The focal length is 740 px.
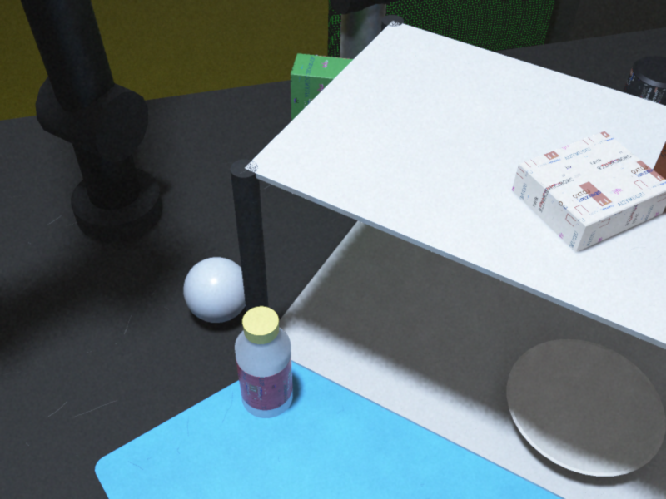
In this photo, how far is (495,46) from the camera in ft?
7.651

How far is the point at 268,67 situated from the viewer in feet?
8.894

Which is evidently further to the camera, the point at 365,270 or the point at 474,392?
the point at 365,270

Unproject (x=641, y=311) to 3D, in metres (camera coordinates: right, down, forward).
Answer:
(0.201, 0.040, 0.480)

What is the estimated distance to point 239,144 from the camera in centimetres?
95.9

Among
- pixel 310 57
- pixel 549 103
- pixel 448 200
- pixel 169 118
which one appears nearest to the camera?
pixel 448 200

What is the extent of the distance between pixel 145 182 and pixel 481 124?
1.382 ft

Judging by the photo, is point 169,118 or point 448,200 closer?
point 448,200

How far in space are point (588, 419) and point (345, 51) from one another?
517 mm

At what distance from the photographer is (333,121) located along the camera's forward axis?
0.608m

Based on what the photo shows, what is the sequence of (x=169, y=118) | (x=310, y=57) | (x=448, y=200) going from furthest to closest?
(x=169, y=118)
(x=310, y=57)
(x=448, y=200)

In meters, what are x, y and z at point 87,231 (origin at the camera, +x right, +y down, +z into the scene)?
(-0.277, -0.020, 0.830)

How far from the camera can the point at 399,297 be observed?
78.5 cm

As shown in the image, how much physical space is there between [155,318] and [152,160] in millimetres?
255

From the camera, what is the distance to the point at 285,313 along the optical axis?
0.768 metres

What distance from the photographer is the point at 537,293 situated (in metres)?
0.492

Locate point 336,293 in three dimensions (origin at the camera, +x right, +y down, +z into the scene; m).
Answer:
(0.004, 0.048, 0.787)

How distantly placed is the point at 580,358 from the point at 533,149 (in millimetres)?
243

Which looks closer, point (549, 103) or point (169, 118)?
point (549, 103)

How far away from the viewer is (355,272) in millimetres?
808

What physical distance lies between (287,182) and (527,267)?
0.613 feet

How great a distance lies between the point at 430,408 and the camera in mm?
695

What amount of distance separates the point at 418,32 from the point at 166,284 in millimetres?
371
